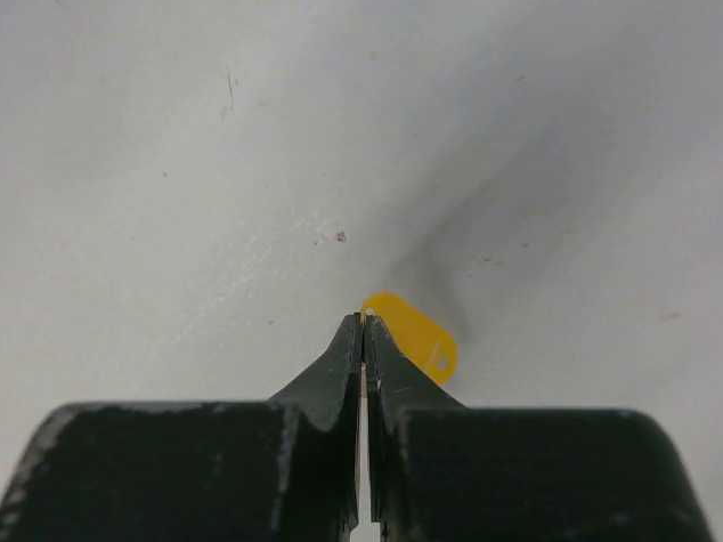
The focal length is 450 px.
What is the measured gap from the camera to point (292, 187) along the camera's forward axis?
0.593 ft

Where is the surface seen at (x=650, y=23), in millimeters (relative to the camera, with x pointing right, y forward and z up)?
(106, 161, 91)

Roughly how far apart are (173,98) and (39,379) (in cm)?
14.2

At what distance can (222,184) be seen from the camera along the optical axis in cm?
18.2

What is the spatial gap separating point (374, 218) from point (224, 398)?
10.8 cm

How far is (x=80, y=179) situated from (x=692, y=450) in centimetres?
28.6

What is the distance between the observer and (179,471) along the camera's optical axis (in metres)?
0.032

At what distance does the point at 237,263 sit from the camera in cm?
18.8

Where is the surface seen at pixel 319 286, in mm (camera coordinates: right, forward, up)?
(-17, 187, -7)

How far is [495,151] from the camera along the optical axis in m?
0.173

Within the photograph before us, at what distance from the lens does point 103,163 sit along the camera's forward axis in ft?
0.605

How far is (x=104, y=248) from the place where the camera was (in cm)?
19.1

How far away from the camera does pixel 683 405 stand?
0.611 ft

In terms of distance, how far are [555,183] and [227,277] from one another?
13.9 cm

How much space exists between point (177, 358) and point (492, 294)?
13.9cm

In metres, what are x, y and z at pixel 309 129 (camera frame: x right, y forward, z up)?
(-0.020, 0.176, 0.056)

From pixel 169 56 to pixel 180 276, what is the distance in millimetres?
88

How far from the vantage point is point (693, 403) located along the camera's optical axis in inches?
7.31
